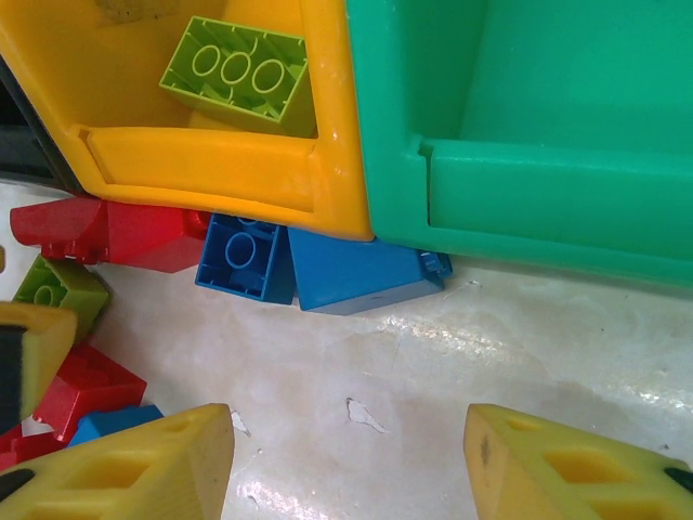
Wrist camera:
To avoid the lime lego at (234, 74), the gripper should sidestep right.
Left/right direction to push the green bin at (541, 131) to the lime lego at (234, 74): left.
In the image, the yellow-orange bin at (218, 164) is, relative to the green bin at (541, 131), on the left.
compared to the lime lego at (234, 74), the red lego at (97, 233) is more to the left in this shot.
best vertical move in the frame to get closer to the green bin at (541, 131): up
The vertical direction in the picture that takes the yellow-orange bin at (218, 164) to the lime lego at (234, 74) is up.
The green bin at (541, 131) is the target; the vertical direction the red lego at (97, 233) needs to travel in the image is up.
